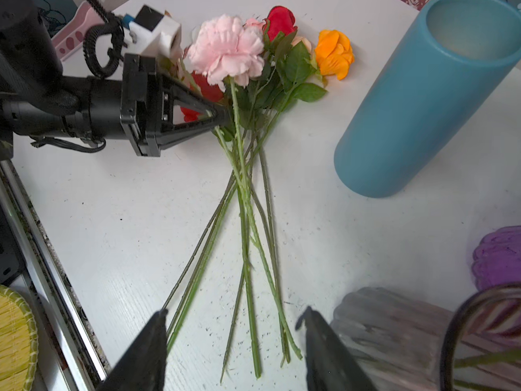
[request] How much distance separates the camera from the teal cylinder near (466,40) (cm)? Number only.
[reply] 22
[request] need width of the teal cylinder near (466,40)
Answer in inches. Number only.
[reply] 3
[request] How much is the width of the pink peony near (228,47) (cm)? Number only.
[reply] 8
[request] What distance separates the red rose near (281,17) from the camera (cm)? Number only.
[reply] 40
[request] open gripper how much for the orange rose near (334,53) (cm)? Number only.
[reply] 6
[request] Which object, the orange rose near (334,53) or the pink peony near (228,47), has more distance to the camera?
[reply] orange rose
